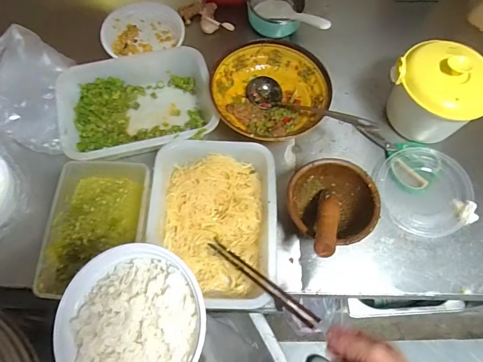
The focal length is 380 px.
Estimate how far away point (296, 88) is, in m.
0.707
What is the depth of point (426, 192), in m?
0.717
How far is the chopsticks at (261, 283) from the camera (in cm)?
60.2
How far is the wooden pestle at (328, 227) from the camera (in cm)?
60.2
